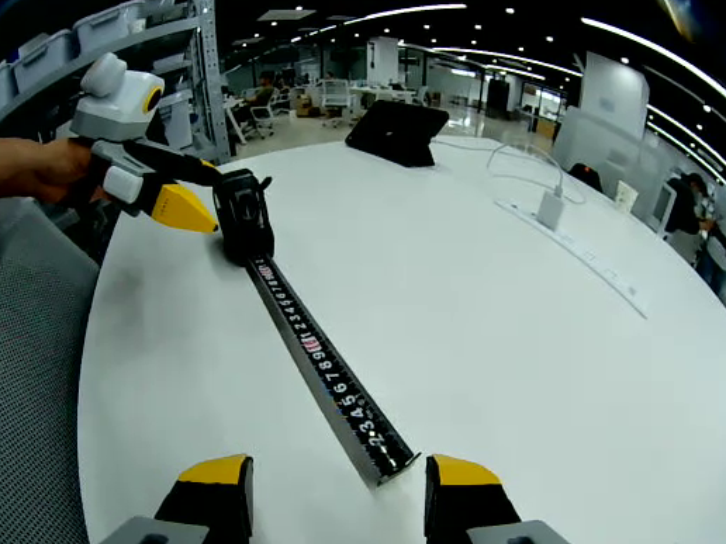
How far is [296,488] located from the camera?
0.416ft

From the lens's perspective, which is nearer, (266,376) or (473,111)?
(266,376)

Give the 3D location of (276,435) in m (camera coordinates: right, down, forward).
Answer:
(-0.051, 0.096, 0.152)

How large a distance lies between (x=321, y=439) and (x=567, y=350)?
0.220 meters

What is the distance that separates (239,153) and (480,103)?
4341 mm

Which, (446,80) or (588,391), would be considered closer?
(588,391)

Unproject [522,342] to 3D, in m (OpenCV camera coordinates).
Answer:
(0.135, 0.054, 0.220)

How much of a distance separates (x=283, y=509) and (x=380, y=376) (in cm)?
10.6

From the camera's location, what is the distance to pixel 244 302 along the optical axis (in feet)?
0.788

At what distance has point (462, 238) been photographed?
1.125 feet

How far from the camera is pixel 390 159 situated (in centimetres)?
57.9

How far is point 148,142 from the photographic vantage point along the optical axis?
0.748 feet

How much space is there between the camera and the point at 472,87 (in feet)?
14.999

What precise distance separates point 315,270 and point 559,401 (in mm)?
240

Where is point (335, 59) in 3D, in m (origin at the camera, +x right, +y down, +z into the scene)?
(-0.416, -4.141, 4.680)

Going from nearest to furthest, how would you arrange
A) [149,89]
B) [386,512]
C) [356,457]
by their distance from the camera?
[386,512] → [356,457] → [149,89]

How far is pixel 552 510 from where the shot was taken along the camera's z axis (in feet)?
0.363

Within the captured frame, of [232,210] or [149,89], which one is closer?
[149,89]

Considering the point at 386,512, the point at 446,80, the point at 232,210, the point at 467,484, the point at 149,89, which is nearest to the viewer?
the point at 467,484

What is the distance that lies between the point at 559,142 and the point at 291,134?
3.519m

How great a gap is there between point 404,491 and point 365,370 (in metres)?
0.086

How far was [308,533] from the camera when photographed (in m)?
0.107

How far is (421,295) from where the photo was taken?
25.7 centimetres
